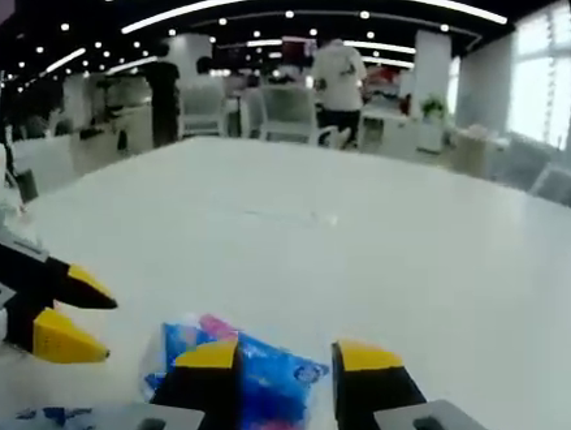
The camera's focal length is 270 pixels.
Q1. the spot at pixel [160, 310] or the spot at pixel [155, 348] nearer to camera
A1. spot at pixel [155, 348]

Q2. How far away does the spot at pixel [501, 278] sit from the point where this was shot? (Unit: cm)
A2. 31.8

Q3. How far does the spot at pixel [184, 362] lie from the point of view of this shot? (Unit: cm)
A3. 8.3

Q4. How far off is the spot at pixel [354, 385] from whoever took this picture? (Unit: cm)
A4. 7.1

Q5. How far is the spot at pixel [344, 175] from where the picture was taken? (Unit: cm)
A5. 72.0

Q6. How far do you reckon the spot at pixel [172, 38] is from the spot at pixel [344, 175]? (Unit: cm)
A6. 575.0

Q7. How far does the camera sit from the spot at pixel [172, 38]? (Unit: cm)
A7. 451.0

